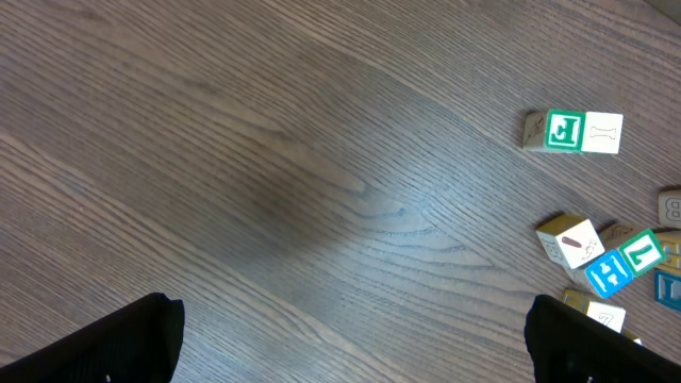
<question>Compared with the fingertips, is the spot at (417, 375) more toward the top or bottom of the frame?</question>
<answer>bottom</answer>
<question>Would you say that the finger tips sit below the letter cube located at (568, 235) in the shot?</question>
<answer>yes</answer>
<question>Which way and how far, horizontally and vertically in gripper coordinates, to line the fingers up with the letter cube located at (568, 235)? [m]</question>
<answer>0.179 right, then 0.077 down</answer>
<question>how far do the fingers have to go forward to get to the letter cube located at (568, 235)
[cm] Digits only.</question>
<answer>15.7</answer>
